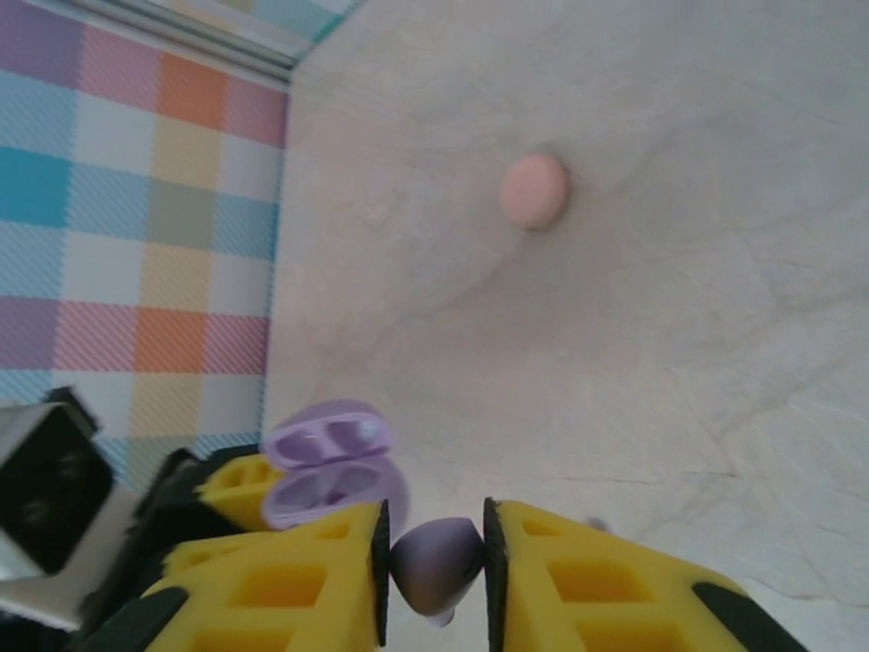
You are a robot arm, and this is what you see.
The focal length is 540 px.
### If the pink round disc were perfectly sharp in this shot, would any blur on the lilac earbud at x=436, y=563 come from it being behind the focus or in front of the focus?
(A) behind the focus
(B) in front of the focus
(B)

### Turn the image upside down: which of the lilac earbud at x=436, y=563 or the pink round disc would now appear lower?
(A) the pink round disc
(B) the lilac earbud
(A)

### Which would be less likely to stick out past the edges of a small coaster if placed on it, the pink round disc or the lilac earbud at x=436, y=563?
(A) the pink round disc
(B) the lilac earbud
(B)

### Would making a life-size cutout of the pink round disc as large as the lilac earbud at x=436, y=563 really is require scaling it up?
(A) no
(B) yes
(A)

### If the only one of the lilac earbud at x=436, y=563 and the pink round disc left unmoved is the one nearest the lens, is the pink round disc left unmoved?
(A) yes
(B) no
(B)

